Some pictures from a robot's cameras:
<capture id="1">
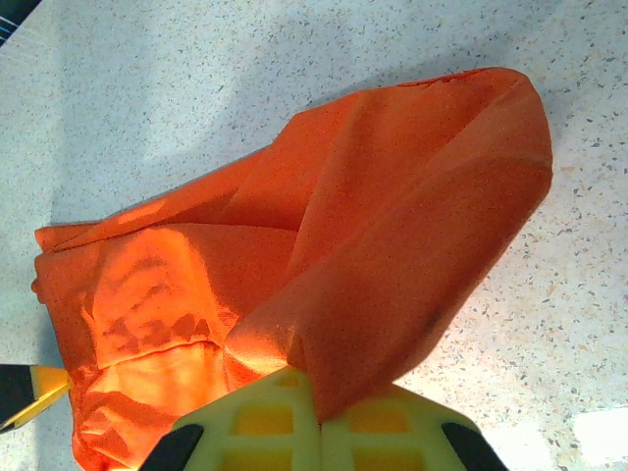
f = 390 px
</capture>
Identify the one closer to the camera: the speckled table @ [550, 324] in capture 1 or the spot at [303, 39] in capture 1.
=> the speckled table @ [550, 324] in capture 1
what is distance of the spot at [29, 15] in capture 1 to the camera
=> 53.5 centimeters
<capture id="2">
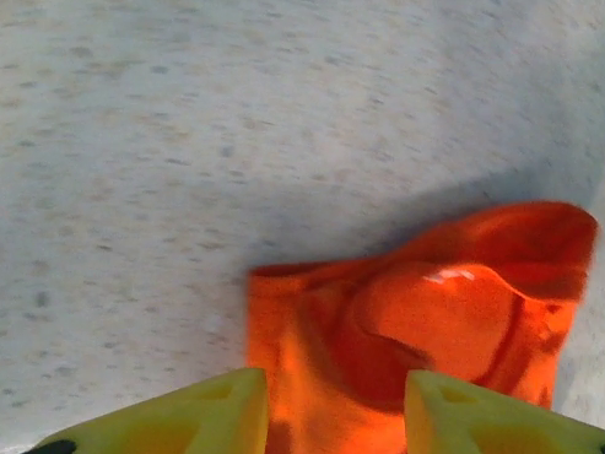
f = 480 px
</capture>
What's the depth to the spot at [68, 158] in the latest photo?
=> 16.7 centimeters
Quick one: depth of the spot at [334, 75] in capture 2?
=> 21.0 centimeters
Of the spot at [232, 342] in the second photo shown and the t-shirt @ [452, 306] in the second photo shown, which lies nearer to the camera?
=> the spot at [232, 342] in the second photo shown
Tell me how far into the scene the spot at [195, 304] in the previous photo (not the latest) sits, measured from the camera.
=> 33.9 centimeters
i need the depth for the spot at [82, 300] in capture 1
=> 42.2 centimeters
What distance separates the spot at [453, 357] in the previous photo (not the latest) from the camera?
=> 26.3 centimeters
